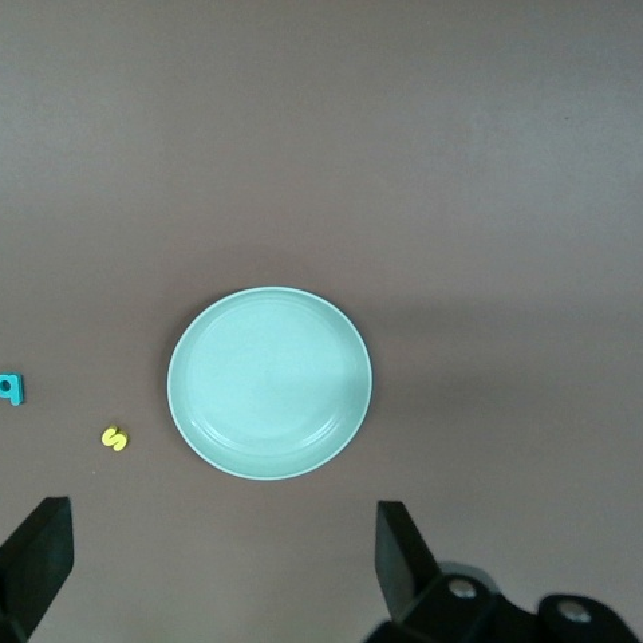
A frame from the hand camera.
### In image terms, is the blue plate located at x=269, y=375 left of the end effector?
No

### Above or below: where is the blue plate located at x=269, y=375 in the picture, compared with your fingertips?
Above

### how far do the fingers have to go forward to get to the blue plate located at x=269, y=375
35.7cm

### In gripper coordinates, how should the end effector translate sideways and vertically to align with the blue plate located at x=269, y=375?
Right by 2.1cm; down by 3.4cm

